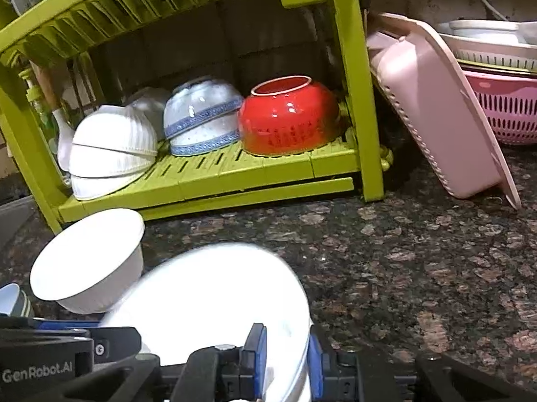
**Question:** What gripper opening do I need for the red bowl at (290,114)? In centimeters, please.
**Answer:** 10.7 centimeters.

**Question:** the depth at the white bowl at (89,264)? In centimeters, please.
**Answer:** 33.7 centimeters.

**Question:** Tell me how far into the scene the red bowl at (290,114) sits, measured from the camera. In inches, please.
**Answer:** 13.6 inches.

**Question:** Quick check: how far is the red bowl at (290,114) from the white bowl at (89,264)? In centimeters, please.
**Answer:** 25.6 centimeters.

